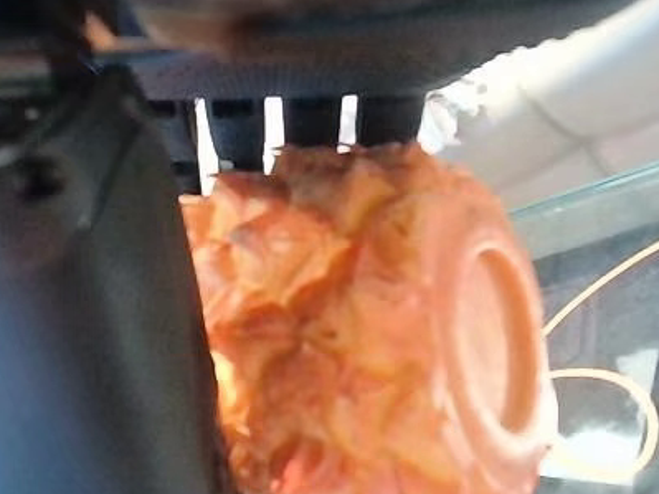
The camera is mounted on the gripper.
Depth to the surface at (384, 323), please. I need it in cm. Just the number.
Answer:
8.5
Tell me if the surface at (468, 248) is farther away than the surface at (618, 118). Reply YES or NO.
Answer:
NO.
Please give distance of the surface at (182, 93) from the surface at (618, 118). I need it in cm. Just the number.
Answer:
55.3
